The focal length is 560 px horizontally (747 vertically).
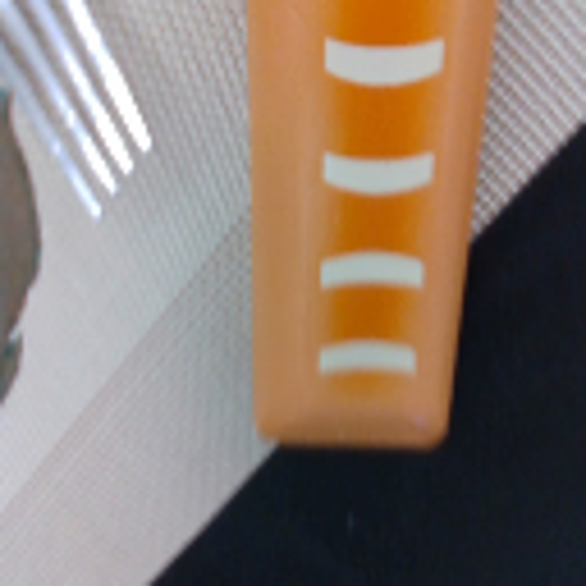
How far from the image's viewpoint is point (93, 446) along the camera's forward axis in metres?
0.175

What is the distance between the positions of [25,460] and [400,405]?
122 mm

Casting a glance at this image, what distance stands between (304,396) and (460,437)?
0.058m

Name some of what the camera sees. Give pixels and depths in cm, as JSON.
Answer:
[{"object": "block", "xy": [368, 217], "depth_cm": 11.7}]

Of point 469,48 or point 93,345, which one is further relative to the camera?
point 93,345

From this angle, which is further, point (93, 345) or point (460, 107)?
point (93, 345)

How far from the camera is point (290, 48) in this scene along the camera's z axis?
11.0cm

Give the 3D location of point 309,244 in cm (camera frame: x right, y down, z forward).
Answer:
(0.4, -0.9, 12.0)

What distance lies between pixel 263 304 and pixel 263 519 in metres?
0.070

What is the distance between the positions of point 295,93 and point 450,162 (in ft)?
0.109

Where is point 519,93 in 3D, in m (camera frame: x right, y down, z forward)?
(0.054, -0.037, 0.135)

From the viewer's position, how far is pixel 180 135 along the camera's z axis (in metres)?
0.144

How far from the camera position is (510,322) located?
0.152m

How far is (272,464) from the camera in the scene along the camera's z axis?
17.1 centimetres

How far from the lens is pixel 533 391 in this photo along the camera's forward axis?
15.7 cm

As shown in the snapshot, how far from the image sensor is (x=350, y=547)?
6.97 inches

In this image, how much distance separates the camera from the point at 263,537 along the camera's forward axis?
0.179 meters
